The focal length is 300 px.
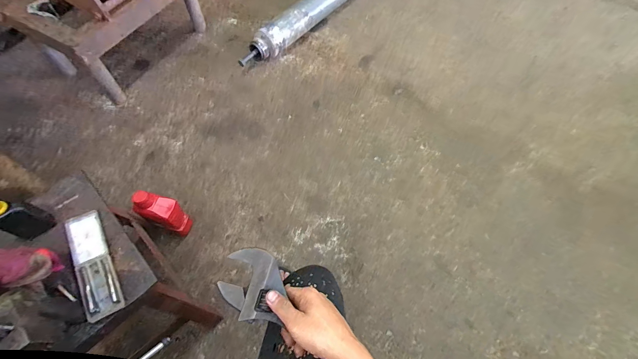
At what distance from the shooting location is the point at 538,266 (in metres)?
0.99

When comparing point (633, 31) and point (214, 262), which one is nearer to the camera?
point (214, 262)

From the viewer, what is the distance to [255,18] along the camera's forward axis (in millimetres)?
1559

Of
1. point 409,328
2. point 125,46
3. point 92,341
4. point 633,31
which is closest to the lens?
point 92,341

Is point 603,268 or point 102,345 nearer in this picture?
point 102,345

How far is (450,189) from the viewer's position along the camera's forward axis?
1.12 meters

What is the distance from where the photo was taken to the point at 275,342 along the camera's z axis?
0.47 meters

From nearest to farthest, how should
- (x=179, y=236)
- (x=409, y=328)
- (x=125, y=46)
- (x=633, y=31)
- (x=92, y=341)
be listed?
1. (x=92, y=341)
2. (x=409, y=328)
3. (x=179, y=236)
4. (x=125, y=46)
5. (x=633, y=31)

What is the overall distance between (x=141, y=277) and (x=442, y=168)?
1.03m

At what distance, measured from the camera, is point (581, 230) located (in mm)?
1051

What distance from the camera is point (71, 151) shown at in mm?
1090

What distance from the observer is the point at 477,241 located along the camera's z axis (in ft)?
3.38

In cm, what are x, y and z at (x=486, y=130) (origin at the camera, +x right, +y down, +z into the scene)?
(68.5, -20.1, 123.8)

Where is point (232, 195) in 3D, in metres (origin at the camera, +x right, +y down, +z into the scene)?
(-0.307, 0.055, 1.078)

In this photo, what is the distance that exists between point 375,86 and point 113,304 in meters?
1.21

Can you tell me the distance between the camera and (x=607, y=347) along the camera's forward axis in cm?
87.8

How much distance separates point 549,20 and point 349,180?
55.10 inches

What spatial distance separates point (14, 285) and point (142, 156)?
0.72 m

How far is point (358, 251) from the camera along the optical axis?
1000mm

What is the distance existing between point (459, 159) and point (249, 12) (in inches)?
49.77

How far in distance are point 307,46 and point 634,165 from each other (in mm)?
1452

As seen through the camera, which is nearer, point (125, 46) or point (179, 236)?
point (179, 236)

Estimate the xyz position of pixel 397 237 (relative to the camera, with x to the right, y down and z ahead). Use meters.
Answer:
(0.266, 0.197, 1.032)
